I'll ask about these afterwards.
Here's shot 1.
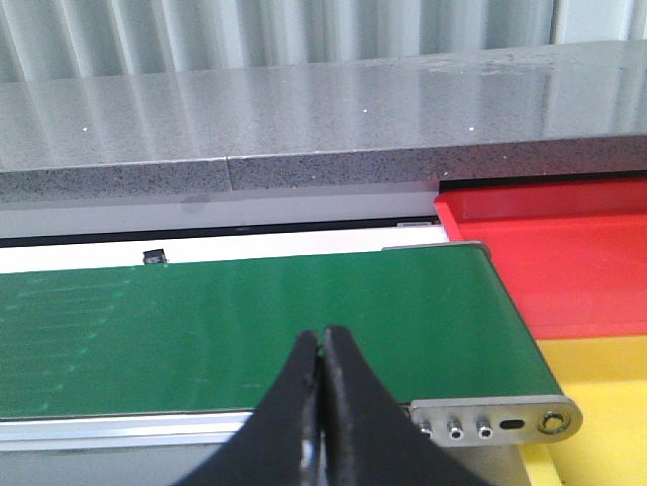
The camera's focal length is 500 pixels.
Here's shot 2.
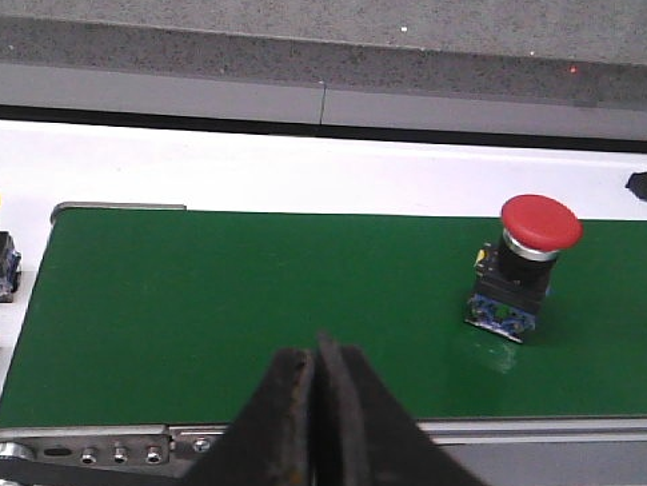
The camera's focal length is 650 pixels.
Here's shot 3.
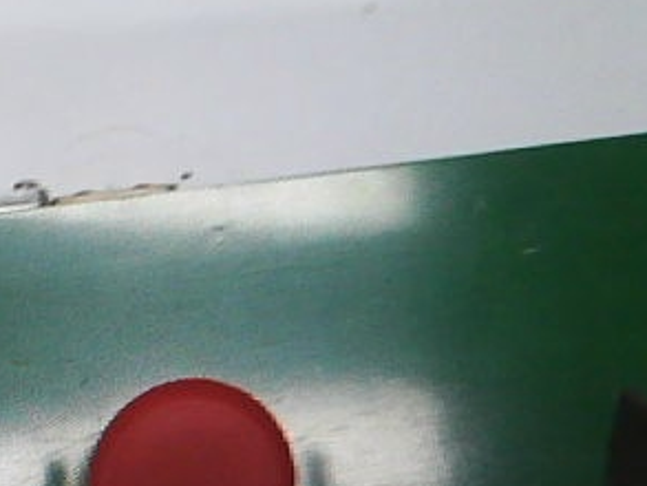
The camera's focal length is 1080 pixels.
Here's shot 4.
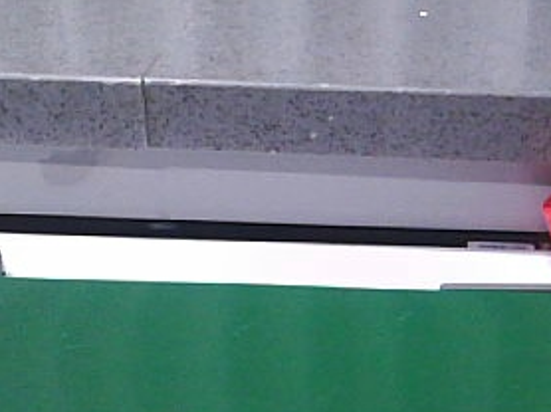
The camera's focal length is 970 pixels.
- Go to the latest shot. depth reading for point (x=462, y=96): 0.50 meters
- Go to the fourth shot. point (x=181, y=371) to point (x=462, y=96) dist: 0.24 meters
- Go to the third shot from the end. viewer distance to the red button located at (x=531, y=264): 0.33 meters
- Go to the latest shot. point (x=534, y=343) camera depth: 0.33 meters
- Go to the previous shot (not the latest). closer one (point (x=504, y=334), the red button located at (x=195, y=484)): The red button located at (x=195, y=484)
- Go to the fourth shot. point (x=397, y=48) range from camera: 0.57 meters
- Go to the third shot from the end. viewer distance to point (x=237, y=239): 0.39 meters
